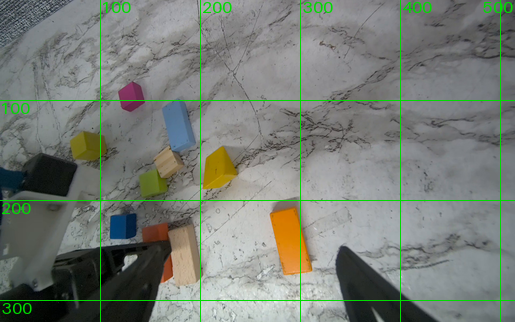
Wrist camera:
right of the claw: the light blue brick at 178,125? Nope
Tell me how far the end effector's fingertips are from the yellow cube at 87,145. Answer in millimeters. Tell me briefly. 296 mm from the fingertips.
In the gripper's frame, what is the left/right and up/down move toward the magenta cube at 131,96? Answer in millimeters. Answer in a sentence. Shift it 172 mm to the left and 41 mm up.
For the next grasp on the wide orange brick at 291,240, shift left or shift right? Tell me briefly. Right for the wide orange brick at 291,240.
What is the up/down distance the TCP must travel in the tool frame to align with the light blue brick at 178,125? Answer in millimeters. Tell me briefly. 13 mm up.
